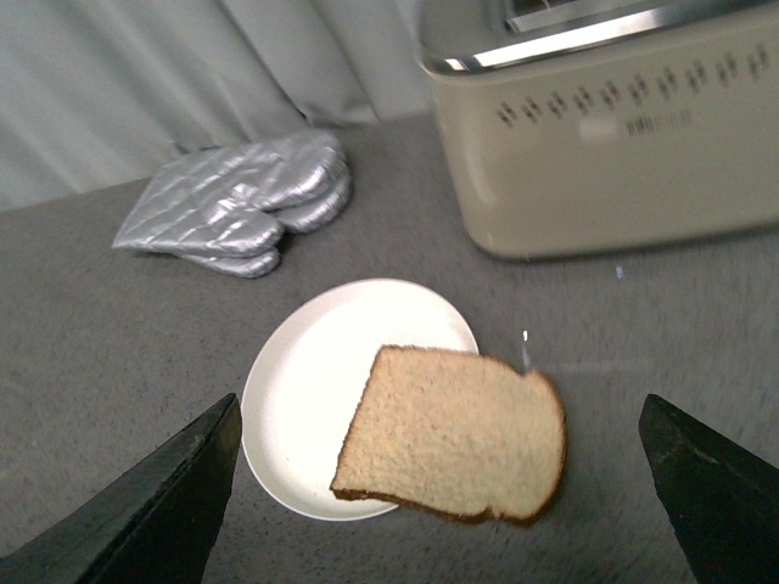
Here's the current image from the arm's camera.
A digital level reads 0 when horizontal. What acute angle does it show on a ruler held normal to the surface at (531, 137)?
2°
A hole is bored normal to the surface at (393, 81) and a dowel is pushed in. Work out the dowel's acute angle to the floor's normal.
85°
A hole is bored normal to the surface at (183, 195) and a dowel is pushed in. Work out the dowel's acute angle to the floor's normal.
1°
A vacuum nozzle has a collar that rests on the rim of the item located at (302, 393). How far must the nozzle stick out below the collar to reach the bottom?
0.016 metres
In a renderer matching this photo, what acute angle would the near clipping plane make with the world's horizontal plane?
40°
